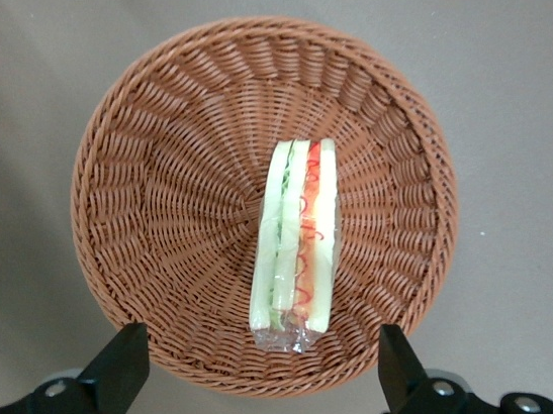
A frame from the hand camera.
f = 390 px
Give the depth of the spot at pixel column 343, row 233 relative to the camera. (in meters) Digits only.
0.327
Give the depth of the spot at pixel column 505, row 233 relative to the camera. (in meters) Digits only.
0.339
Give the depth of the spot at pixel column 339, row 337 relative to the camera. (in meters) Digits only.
0.330
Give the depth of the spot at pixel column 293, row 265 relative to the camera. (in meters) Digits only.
0.244
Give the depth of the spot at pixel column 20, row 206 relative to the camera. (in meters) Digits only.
0.365
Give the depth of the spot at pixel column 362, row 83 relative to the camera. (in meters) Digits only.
0.288
